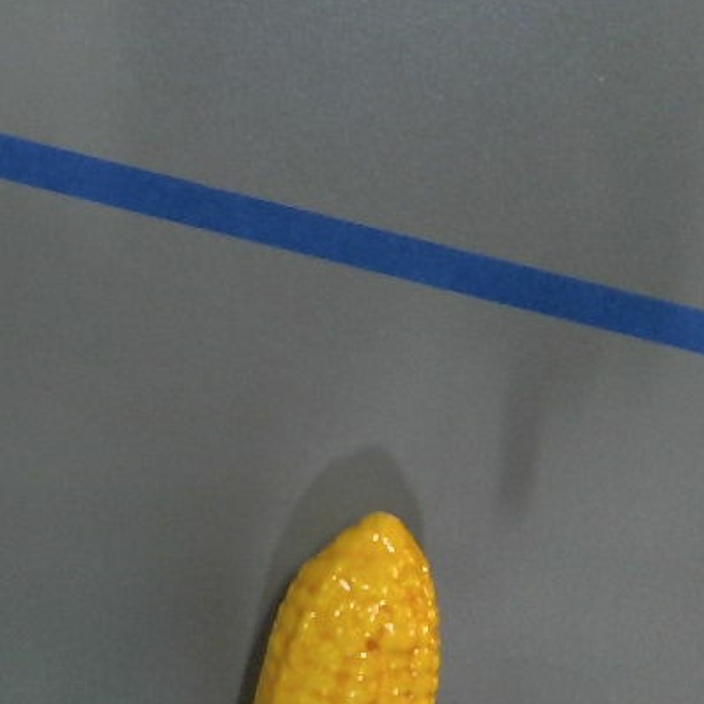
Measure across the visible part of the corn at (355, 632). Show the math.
True size ≈ 3.7 cm
Opposite edges: (271, 632), (437, 632)
Size in pixels = 437 - 271 = 166 px
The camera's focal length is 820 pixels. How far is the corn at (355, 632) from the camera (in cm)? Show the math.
Depth = focal length · true size / size in pixels = 820 · 3.7 / 166 = 18.3 cm
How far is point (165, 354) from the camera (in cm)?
19.3
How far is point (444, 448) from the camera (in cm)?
19.7
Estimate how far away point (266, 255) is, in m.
0.190
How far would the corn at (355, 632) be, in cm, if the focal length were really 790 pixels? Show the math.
Depth = focal length · true size / size in pixels = 790 · 3.7 / 166 = 17.6 cm
